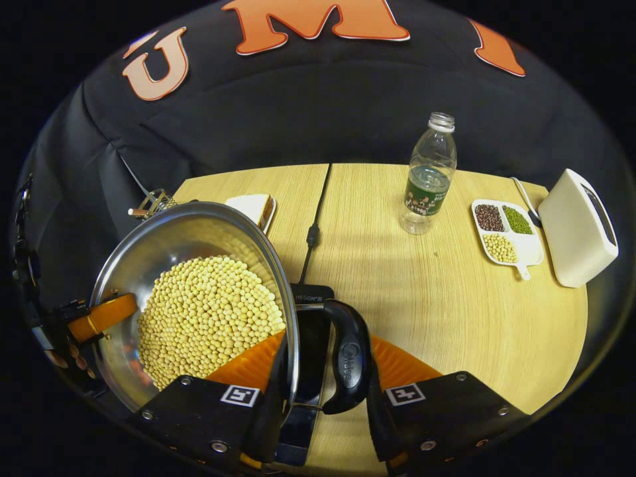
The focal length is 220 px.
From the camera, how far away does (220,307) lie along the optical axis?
0.18m

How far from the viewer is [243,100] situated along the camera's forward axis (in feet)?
1.32

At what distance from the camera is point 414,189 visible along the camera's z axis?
265 millimetres

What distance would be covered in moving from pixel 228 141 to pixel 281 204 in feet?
1.04

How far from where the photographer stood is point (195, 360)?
14.5cm

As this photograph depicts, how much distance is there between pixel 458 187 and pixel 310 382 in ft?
1.73

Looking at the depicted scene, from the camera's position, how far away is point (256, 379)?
0.250 ft

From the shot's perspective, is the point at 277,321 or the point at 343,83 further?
the point at 343,83

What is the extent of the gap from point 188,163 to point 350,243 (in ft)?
2.21

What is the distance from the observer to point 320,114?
438 millimetres

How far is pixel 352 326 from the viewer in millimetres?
114

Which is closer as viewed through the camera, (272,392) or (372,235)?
(272,392)

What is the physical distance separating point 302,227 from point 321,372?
0.943ft

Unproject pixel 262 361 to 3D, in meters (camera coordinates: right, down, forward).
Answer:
(-0.031, 0.076, 0.095)

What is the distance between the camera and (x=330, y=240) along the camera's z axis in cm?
37.8

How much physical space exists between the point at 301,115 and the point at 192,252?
441mm

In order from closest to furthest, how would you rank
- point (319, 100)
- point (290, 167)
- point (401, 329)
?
point (401, 329) → point (319, 100) → point (290, 167)

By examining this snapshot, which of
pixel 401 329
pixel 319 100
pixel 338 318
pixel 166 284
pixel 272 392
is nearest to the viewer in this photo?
pixel 272 392

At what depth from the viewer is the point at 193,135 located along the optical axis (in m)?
0.51

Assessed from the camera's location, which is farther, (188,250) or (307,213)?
(307,213)

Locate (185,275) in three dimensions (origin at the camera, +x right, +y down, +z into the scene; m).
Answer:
(-0.154, 0.047, 0.209)

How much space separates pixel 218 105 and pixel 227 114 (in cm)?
4.2

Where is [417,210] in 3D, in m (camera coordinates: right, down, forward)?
(0.150, -0.049, 0.294)
